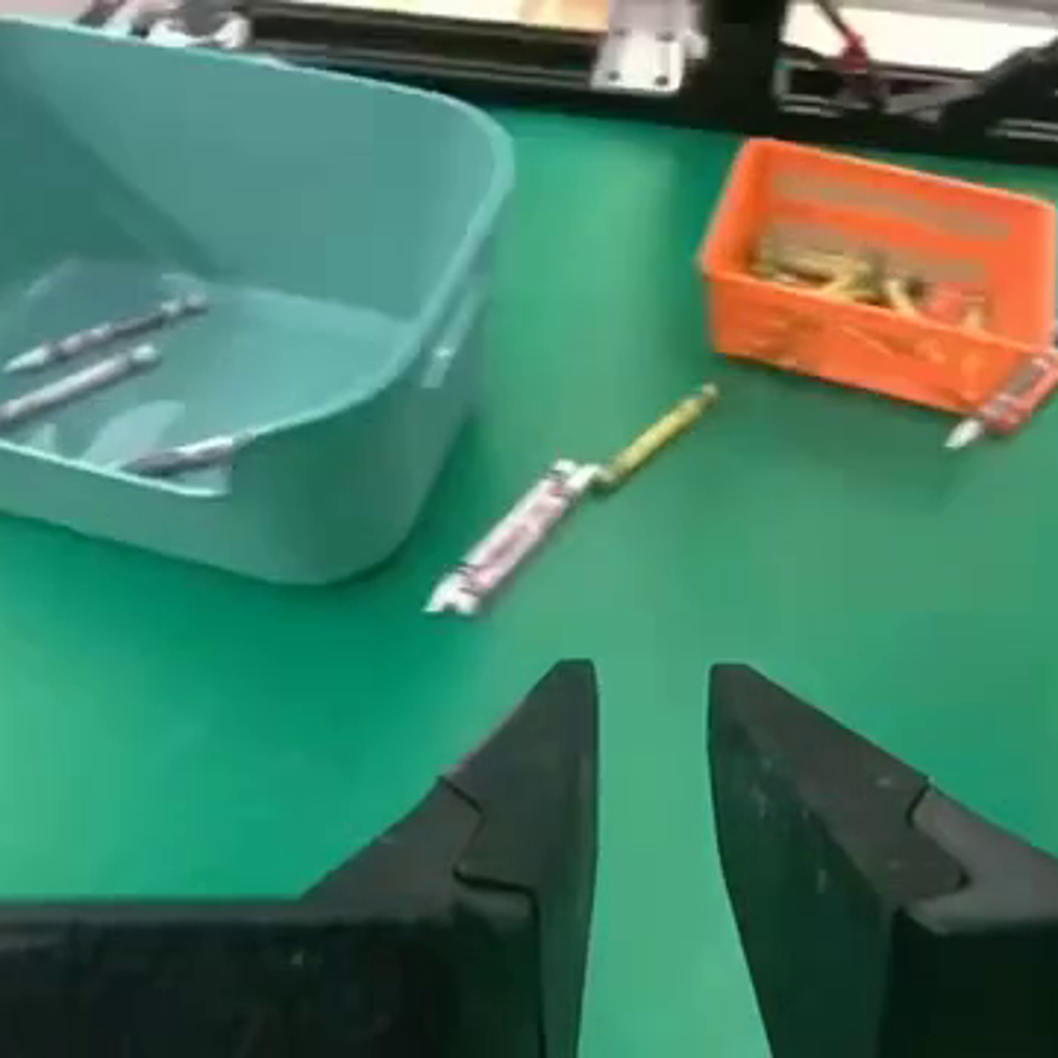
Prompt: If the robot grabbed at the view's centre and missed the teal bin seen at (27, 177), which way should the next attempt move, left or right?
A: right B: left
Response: B

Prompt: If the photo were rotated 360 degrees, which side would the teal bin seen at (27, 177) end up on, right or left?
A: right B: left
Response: B

